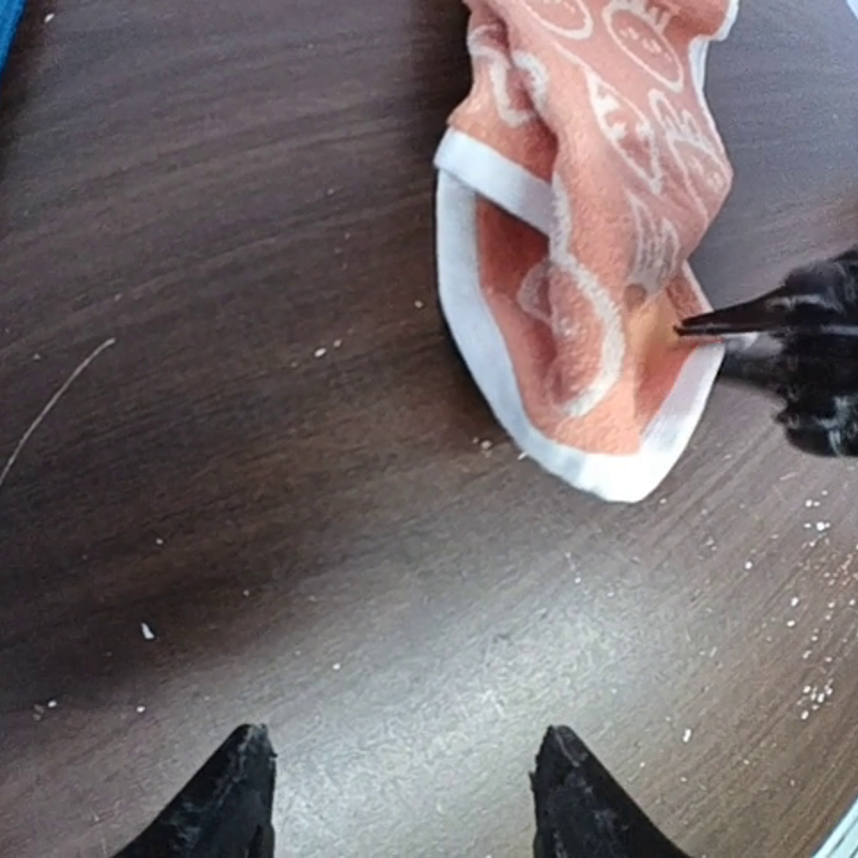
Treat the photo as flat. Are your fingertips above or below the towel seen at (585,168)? The fingertips appear below the towel seen at (585,168) in the photo.
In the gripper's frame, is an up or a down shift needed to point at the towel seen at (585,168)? You'd move up.
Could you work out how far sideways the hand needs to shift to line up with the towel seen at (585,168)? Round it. Maybe 5 centimetres right.
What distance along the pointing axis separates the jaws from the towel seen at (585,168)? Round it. The towel seen at (585,168) is 11 centimetres ahead.
